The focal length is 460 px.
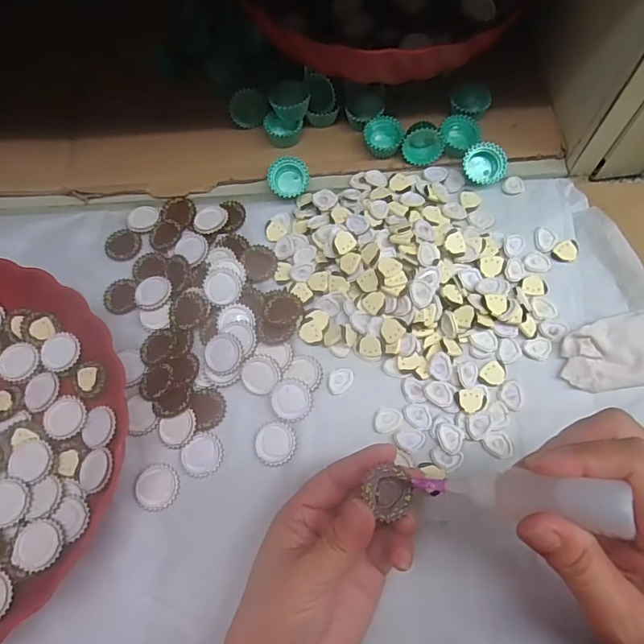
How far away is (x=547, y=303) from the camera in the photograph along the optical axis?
33.1cm

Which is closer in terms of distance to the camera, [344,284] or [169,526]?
[169,526]

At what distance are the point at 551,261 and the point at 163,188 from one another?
0.310 m

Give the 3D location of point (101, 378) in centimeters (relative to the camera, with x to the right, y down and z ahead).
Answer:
(-15.5, 4.0, 32.4)

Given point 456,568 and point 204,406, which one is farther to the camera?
point 204,406

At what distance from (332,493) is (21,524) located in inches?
7.58

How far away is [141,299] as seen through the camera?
34.3 cm

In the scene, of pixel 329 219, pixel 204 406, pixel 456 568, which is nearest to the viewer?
pixel 456 568

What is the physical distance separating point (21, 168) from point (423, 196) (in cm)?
33.5

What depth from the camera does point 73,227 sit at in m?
0.378

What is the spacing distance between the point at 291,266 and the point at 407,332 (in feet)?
0.334

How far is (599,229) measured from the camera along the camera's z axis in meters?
0.344

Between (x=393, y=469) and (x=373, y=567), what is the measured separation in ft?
0.201

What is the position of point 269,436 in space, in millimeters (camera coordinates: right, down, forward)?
(-35, 77, 309)

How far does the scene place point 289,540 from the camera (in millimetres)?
251

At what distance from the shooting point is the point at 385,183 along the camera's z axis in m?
0.372

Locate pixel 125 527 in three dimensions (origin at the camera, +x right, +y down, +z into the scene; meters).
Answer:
(-0.124, 0.130, 0.293)

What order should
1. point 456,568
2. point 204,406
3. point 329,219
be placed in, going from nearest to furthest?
point 456,568, point 204,406, point 329,219

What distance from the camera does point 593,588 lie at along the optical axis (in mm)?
181

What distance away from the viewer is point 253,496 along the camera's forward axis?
0.298 m

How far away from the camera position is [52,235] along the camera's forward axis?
0.374 metres

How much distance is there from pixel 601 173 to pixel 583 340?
161 mm

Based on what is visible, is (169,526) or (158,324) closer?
(169,526)
